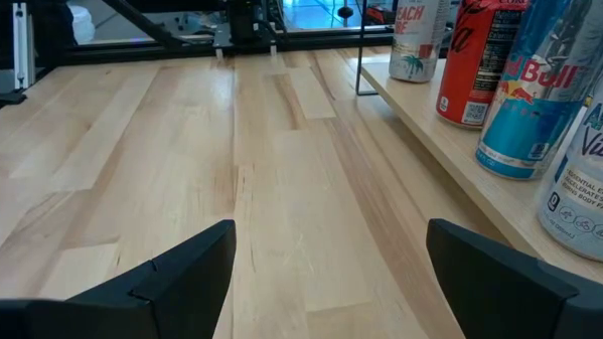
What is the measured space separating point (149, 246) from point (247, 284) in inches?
3.46

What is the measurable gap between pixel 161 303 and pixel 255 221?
8.52 inches

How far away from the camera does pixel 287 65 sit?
1.977 feet

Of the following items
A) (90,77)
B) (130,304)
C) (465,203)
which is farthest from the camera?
(90,77)

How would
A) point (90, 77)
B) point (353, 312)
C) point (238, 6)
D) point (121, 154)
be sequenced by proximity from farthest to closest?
point (238, 6) → point (90, 77) → point (121, 154) → point (353, 312)

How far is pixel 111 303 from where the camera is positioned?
5.5cm

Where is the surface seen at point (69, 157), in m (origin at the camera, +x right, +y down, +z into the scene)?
(-0.255, -0.013, 0.358)

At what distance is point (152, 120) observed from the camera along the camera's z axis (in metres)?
0.429

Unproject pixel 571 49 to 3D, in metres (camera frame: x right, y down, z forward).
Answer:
(0.164, -0.073, 0.195)

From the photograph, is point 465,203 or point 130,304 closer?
point 130,304

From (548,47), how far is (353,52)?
1.637 feet

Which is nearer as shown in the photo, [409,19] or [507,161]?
[507,161]

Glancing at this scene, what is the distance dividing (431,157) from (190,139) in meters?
0.278

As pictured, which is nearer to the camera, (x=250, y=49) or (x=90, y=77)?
(x=90, y=77)

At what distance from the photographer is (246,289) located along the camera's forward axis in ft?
0.734

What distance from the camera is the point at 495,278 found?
7.3 cm

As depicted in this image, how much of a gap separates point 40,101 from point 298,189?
44.0cm

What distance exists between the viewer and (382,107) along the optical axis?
18.15 inches

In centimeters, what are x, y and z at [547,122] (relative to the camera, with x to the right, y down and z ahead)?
(16.8, -3.2, 21.9)

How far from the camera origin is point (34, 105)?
47.6 cm

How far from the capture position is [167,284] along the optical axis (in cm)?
6.3

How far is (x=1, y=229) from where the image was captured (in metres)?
0.270
